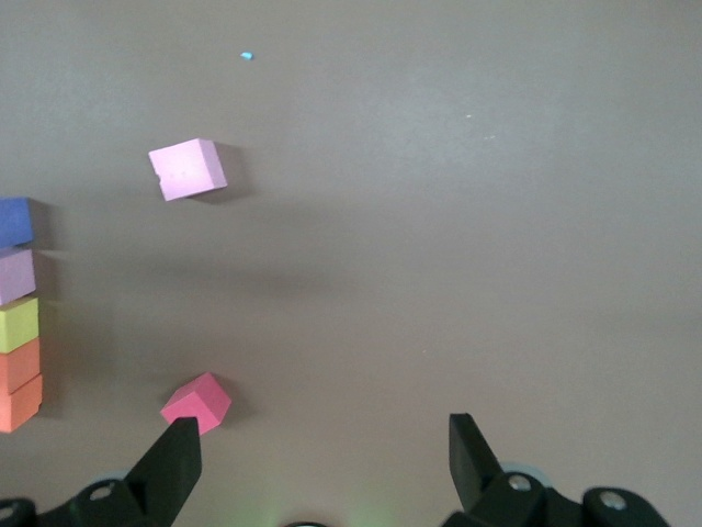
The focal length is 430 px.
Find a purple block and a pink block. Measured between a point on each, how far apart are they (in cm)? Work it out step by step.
Purple block: pixel (18, 284), depth: about 56.2 cm
Pink block: pixel (187, 167), depth: about 49.9 cm
Difference across the image: about 28.9 cm
Depth difference = 56.2 - 49.9 = 6.3 cm
Straight-line distance = sqrt(difference across the image^2 + depth difference^2) = sqrt(28.9^2 + 6.3^2) = 29.6 cm
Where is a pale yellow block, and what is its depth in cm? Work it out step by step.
Pixel: (20, 313)
Opposite edges: (19, 299), (19, 346)
Apparent size = 346 - 299 = 47 px
True size: about 6.5 cm
Depth = focal length * true size / apparent size = 430 * 6.5 / 47 = 59.5 cm
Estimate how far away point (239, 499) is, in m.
0.679
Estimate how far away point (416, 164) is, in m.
0.553
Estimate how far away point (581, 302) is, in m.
0.596
